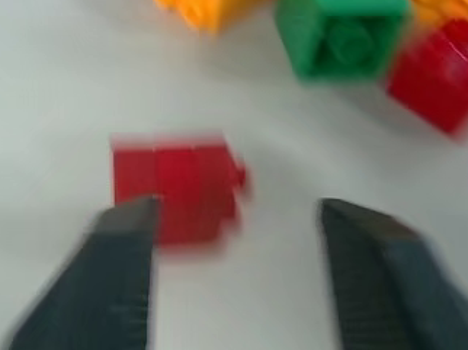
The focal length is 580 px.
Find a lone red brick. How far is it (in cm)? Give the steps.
Pixel: (178, 188)
Edge pixels: (177, 140), (184, 249)
Apparent size = √((184 − 177)² + (249 − 140)²) = 109 px
True size ≈ 2.9 cm
Depth = focal length × true size / apparent size = 580 × 2.9 / 109 = 15.4 cm
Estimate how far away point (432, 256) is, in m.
0.076
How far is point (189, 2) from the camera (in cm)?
21.4
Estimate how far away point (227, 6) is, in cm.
21.0
